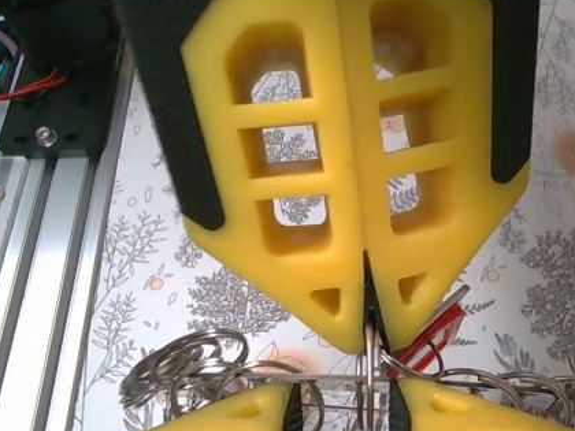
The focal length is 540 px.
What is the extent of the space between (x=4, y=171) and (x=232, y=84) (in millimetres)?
362

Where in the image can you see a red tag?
(429, 346)

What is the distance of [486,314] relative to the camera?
0.997 feet

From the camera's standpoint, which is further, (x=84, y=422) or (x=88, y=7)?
(x=88, y=7)

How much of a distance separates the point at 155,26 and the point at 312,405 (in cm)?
25.0

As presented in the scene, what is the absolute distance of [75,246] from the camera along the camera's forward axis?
352 millimetres

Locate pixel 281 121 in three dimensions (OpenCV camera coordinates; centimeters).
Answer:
(-0.1, -1.3, 7.2)

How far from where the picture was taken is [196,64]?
0.068 metres

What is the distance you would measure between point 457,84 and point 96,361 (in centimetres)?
29.5

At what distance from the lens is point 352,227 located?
79 millimetres

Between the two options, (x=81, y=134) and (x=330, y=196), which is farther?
(x=81, y=134)

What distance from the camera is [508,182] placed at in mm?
77

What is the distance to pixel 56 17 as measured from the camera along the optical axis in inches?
14.40

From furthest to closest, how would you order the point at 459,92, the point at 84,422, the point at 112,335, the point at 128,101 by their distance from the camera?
the point at 128,101 → the point at 112,335 → the point at 84,422 → the point at 459,92

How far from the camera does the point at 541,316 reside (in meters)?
0.300

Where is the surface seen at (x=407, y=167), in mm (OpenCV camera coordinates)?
(17, -7, 75)

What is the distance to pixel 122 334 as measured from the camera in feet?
1.052
